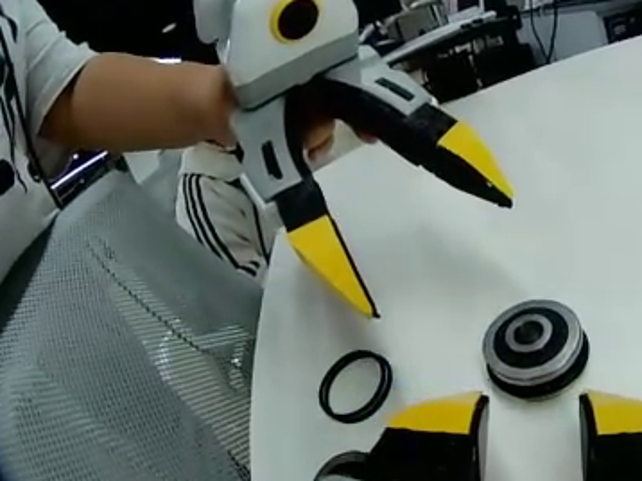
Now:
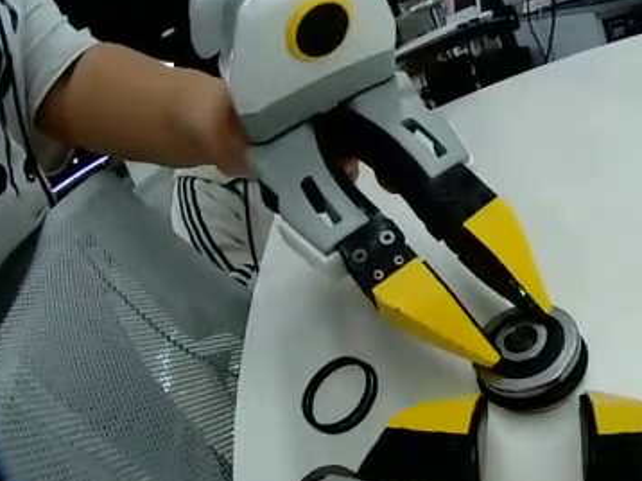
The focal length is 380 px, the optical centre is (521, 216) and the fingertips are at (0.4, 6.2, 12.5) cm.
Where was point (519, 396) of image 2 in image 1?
[524, 384]
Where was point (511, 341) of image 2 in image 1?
[519, 334]
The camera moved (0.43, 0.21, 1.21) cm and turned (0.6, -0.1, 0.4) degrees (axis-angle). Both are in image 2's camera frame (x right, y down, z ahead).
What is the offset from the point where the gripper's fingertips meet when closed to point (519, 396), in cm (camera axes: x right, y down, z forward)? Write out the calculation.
Same point in image 1: (524, 384)
Lens distortion: too large to triangulate
Depth ≈ 12.3 cm
Right of the camera ≈ -0.1 cm
Down from the camera ≈ 6.3 cm
From the fingertips = (right, down, depth) - fingertips = (-0.1, 6.3, 12.3) - (0.4, 6.2, 12.5) = (-0.5, 0.1, -0.2) cm
Between the fingers? yes
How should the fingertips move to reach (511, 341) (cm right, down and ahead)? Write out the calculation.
Same point in image 1: (519, 334)
Lens distortion: too large to triangulate
Depth ≈ 13.6 cm
Right of the camera ≈ -0.4 cm
Down from the camera ≈ 4.7 cm
From the fingertips = (right, down, depth) - fingertips = (-0.4, 4.7, 13.6) - (0.4, 6.2, 12.5) = (-0.8, -1.5, 1.1) cm
Between the fingers? maybe
